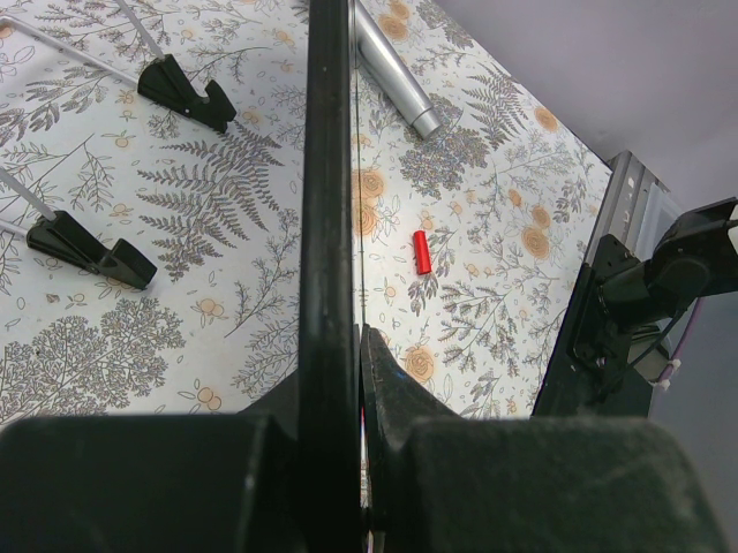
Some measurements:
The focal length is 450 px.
As for point <713, 290> and point <76, 315>, the farther away is point <713, 290>.
As for point <404, 290> and point <157, 262>, the farther away is point <404, 290>.
As for point <80, 161> and point <554, 127>, the farther away is point <554, 127>.
Going straight from point <554, 127> to point <157, 262> covers 53.6 cm.
Point <321, 133> sits 7.8 cm from the camera.
